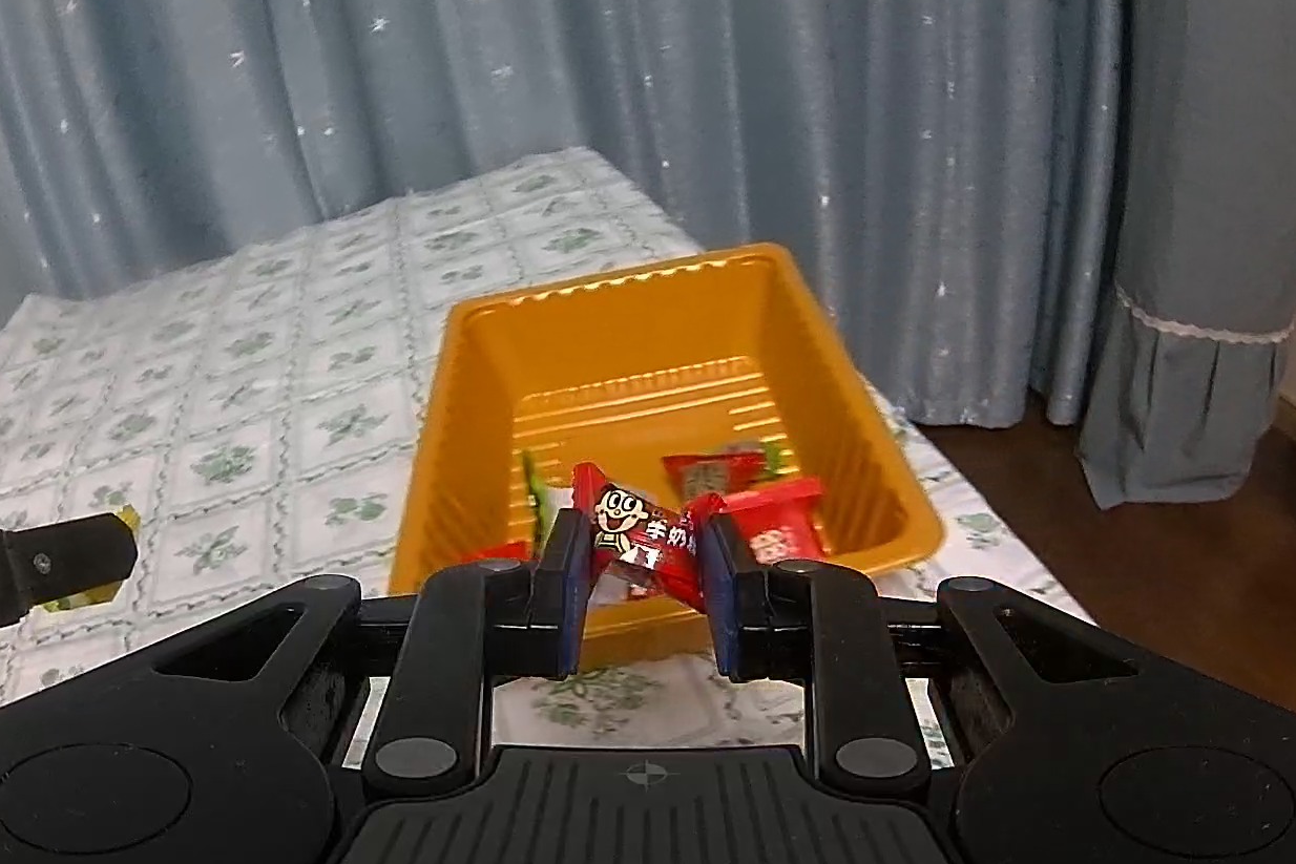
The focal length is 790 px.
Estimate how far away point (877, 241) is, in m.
1.280
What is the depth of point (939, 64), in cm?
113.7
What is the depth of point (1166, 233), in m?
1.016
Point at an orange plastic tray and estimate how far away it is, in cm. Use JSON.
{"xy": [621, 372], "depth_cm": 50.1}
